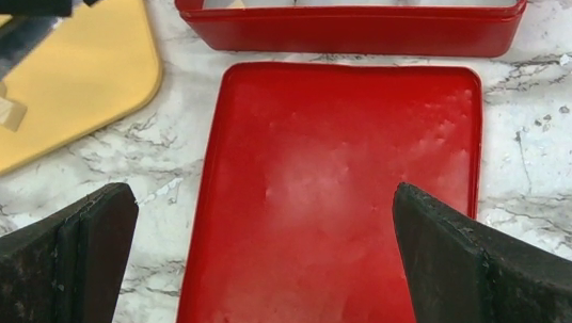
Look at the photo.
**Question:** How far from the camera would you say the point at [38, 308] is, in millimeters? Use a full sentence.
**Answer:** The depth of the point at [38, 308] is 92 mm.

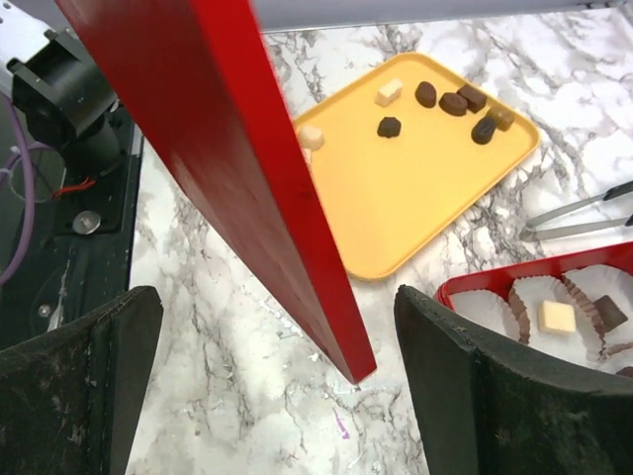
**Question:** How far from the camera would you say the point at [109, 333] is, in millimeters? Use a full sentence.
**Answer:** The depth of the point at [109, 333] is 104 mm.

